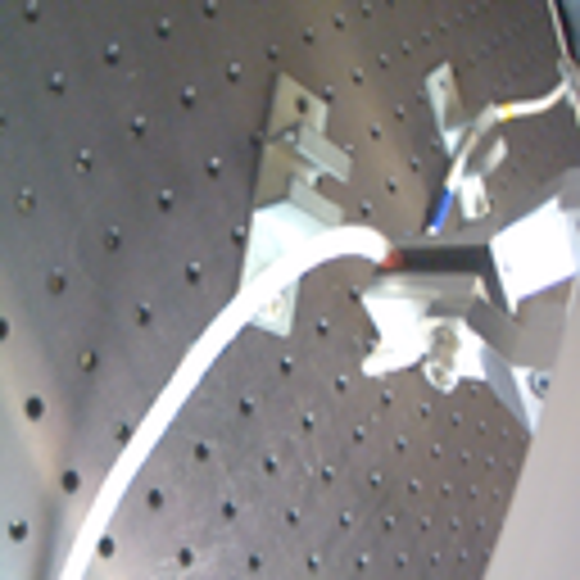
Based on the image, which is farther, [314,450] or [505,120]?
[505,120]

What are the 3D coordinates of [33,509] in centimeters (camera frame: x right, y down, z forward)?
(-9.0, 5.9, 14.8)

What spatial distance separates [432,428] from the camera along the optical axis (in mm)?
274

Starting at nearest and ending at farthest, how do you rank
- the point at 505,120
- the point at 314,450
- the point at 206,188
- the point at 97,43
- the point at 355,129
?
the point at 97,43
the point at 206,188
the point at 314,450
the point at 355,129
the point at 505,120

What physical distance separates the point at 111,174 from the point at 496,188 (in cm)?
27.4

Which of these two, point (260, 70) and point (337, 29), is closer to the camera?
point (260, 70)

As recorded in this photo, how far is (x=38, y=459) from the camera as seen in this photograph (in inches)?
5.89

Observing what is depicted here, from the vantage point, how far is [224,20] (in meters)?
0.198

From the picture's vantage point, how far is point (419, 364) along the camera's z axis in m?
0.266

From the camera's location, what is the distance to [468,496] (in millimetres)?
300

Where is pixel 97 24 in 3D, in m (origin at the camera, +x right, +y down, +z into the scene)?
(-0.073, -0.077, 0.165)

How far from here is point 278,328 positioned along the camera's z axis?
20.9 centimetres

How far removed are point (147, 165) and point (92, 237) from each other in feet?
0.100

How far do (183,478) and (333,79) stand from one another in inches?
6.35

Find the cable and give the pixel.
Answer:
(192, 364)

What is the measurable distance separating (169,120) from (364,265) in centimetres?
11.4

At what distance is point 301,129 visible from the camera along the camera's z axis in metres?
0.187

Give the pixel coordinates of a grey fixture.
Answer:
(296, 169)

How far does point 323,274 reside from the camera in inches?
8.96
